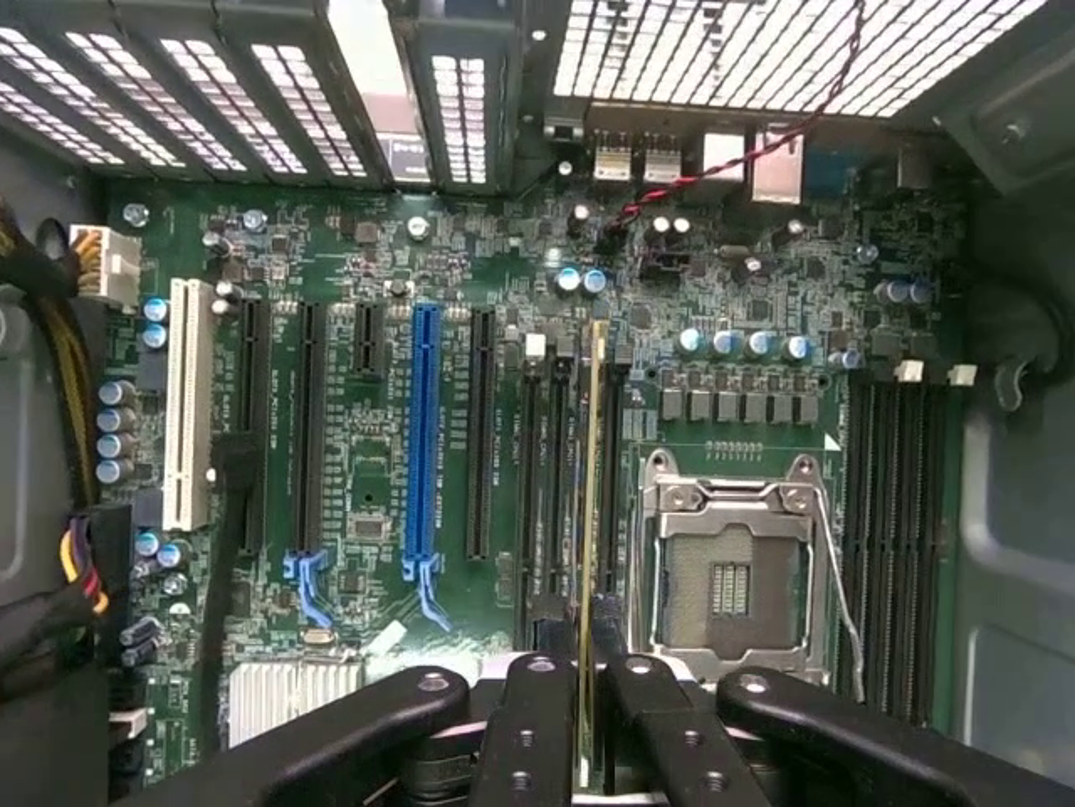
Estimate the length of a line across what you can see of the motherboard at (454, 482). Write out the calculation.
Actual size ≈ 28.4 cm
Endpoints: (102, 480), (882, 486)
Apparent size = sqrt((882 - 102)^2 + (486 - 480)^2) = 780 px
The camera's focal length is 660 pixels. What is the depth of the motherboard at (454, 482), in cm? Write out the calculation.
Depth = focal length * actual size / apparent size = 660 * 28.4 / 780 = 24.0 cm
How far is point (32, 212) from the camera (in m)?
0.209
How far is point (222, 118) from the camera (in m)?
0.185
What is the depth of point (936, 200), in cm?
25.7
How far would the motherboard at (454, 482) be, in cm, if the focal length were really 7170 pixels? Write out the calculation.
Depth = focal length * actual size / apparent size = 7170 * 28.4 / 780 = 261.1 cm
